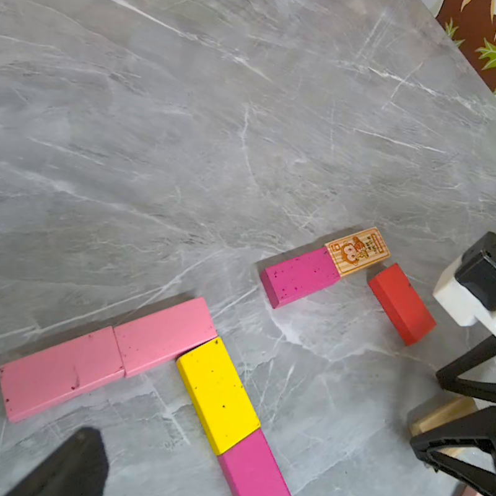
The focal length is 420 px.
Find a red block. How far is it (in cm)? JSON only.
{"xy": [402, 304], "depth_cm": 35.5}
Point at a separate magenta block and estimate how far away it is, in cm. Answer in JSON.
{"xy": [300, 277], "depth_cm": 32.7}
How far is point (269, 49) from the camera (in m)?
0.463
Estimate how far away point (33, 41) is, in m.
0.351
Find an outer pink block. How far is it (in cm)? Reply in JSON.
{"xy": [60, 371], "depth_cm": 23.9}
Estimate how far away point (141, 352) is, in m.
0.260
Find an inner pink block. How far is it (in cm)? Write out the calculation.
Position in the image: (166, 335)
Opposite edges: (156, 312), (173, 359)
Span in pixels = √((173 - 156)² + (359 - 312)²) = 50 px
Actual span ≈ 3.1 cm
Depth = focal length × actual span / span in pixels = 420 × 3.1 / 50 = 26.0 cm
